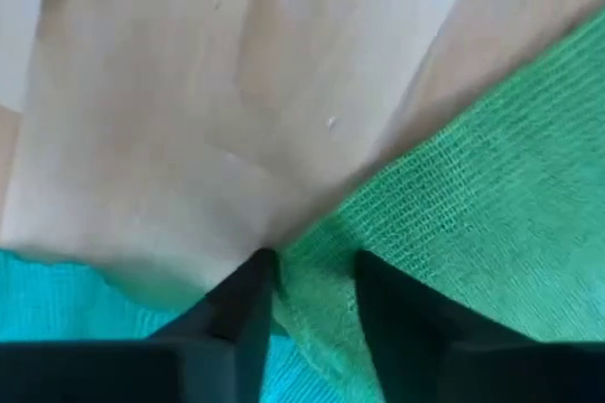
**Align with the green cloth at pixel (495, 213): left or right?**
Right.

